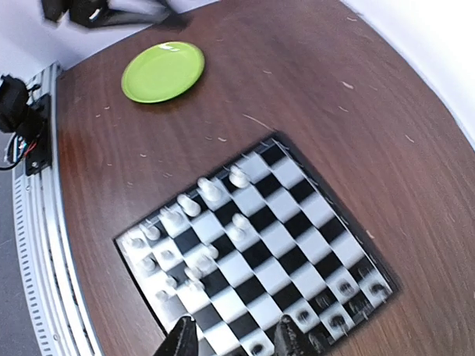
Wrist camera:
Distance from the fingertips to the board located at (303,261): 9.1 inches.
With respect to the fingers, the white pawn located at (189,206) is located on the left.
